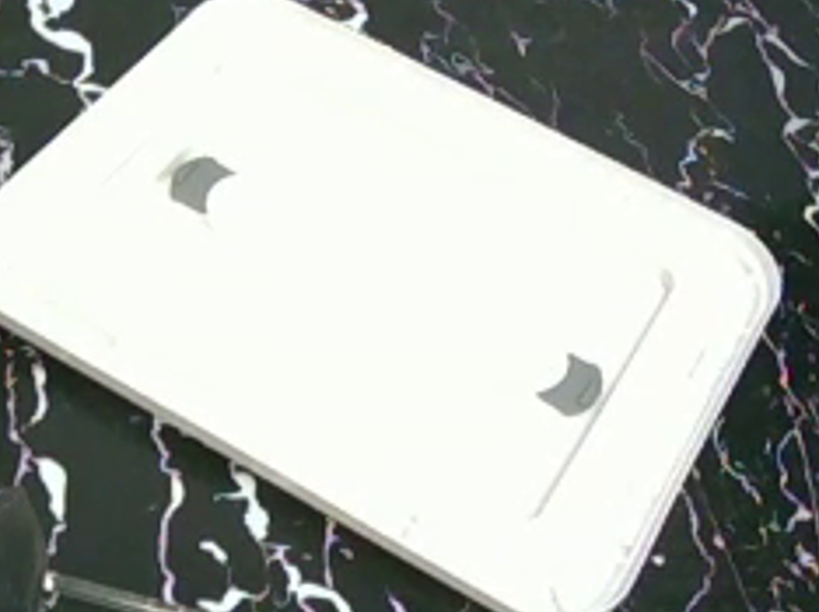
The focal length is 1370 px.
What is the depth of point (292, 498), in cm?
51.0
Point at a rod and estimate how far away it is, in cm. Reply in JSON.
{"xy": [152, 610], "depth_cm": 47.6}
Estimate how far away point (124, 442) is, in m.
0.512
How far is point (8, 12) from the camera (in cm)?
63.5
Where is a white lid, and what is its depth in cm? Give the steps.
Pixel: (449, 323)
Edge pixels: (76, 123), (690, 458)
Apparent span = √((690 - 76)² + (458 - 123)²) = 699 px
Actual span ≈ 29.0 cm
Distance from the camera = focal length × actual span / apparent span = 1370 × 29.0 / 699 = 56.8 cm
